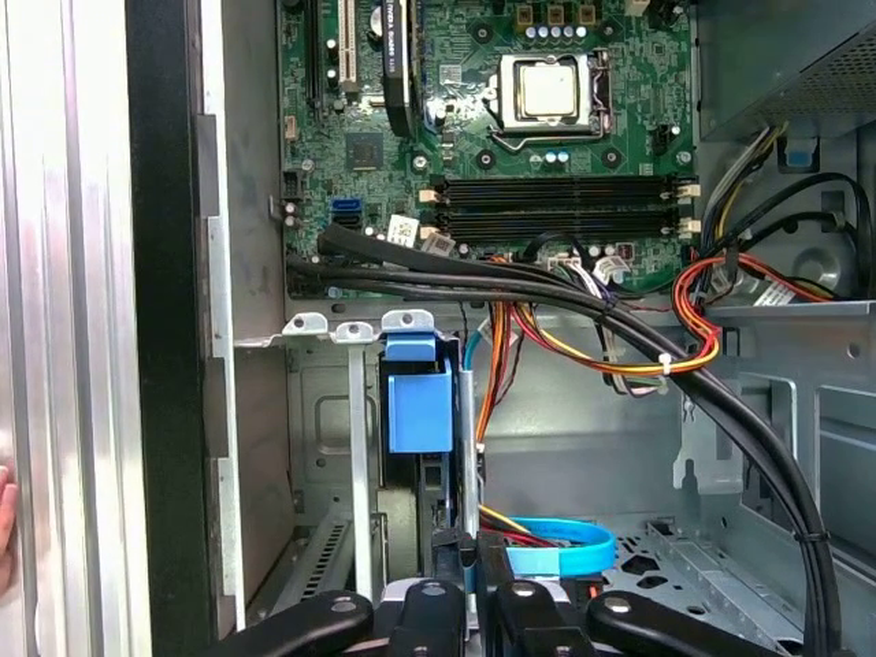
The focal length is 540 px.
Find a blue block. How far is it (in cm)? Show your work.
Pixel: (420, 403)
Edge pixels: (420, 375), (420, 452)
Span in the image = 452 - 375 = 77 px
Real span ≈ 2.6 cm
Distance from the camera = focal length × real span / span in the image = 540 × 2.6 / 77 = 18.2 cm
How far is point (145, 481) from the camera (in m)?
0.164
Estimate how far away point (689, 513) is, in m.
0.339
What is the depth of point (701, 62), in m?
0.329
